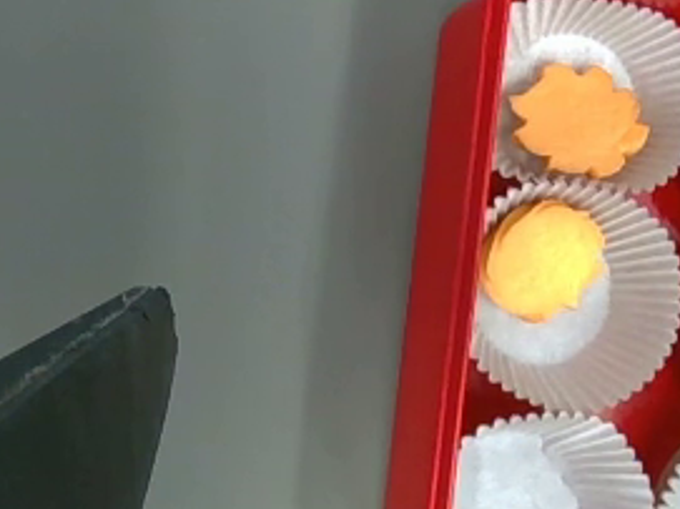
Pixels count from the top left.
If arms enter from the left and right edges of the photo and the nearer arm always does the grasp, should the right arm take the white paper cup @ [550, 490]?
yes
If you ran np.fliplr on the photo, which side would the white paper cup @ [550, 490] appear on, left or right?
left
